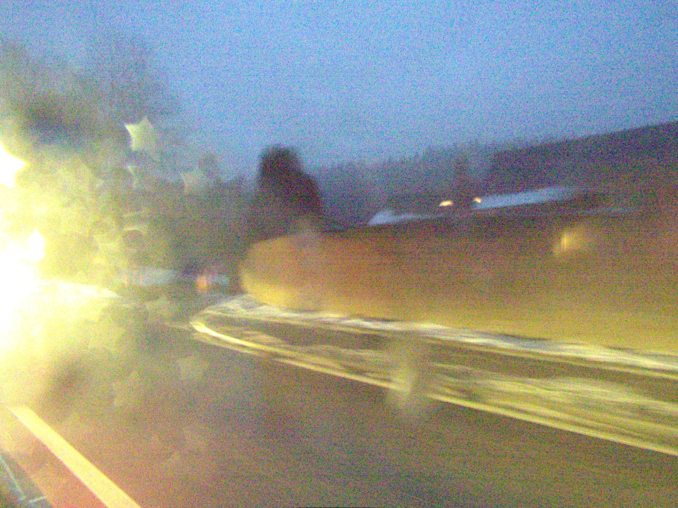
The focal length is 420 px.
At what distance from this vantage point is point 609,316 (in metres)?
5.64

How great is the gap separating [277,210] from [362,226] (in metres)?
10.9

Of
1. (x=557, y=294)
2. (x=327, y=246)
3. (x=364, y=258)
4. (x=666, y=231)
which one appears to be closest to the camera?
(x=666, y=231)

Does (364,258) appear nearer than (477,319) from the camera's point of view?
No

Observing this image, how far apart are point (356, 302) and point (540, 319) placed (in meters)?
3.51

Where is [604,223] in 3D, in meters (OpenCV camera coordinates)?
(3.52, -0.39, 5.62)

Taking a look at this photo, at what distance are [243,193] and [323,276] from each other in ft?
237

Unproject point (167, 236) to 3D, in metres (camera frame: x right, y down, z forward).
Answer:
(-28.41, -2.75, 69.84)

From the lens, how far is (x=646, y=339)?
536 cm

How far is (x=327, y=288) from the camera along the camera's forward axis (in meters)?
9.08

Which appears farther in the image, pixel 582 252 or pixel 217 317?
pixel 217 317

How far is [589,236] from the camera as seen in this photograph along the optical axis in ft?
18.9

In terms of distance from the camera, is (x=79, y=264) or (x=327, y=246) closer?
(x=327, y=246)

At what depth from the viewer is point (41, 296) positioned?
59.0 ft

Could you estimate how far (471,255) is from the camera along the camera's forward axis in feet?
22.6

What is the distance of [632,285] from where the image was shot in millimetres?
5445

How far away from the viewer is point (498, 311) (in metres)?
6.60

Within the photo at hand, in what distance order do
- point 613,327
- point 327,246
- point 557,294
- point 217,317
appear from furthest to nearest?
point 217,317 → point 327,246 → point 557,294 → point 613,327

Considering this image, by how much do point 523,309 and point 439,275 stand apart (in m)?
1.49

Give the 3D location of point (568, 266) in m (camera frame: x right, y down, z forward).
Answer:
(3.21, 0.17, 5.92)

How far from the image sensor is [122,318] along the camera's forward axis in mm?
11114

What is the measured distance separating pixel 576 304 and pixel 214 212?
6242 cm

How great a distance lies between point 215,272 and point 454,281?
62819 mm
